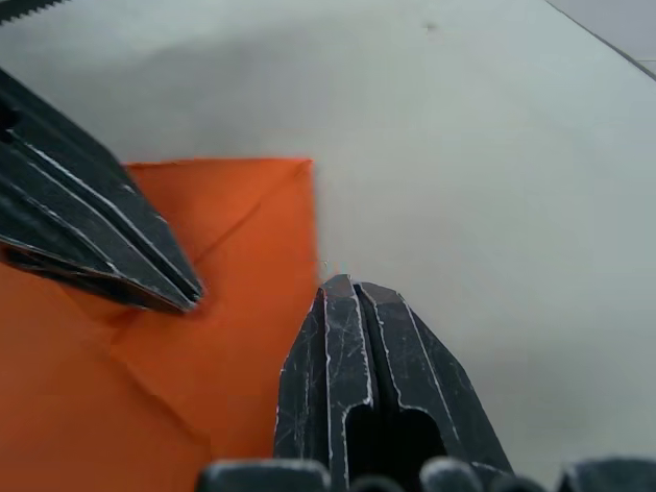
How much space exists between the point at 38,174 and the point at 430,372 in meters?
0.089

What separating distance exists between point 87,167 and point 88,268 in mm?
23

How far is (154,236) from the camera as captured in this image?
0.094 meters

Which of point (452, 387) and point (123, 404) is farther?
point (123, 404)

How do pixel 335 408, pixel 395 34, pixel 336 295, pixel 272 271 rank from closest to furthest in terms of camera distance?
pixel 335 408
pixel 336 295
pixel 272 271
pixel 395 34

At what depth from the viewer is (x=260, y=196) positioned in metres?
0.122

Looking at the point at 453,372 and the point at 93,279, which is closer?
the point at 453,372

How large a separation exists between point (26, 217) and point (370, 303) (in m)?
0.074

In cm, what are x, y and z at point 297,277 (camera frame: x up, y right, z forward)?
(-0.9, -0.8, 11.0)

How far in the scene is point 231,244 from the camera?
114 millimetres

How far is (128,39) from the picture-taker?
165mm

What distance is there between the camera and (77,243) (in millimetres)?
88

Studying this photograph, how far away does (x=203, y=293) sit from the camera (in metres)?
0.107

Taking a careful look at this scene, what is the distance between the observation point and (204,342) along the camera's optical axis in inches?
3.96

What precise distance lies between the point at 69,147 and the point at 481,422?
0.329 ft

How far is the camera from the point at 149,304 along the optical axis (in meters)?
0.097

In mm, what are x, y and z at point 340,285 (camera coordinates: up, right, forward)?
(-8, 3, 85)

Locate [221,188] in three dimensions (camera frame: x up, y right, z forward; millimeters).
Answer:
(17, -32, 123)

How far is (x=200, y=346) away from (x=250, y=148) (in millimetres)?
66

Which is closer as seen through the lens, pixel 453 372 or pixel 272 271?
pixel 453 372

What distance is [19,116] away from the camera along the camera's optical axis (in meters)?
0.090

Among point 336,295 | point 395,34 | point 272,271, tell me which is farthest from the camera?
point 395,34
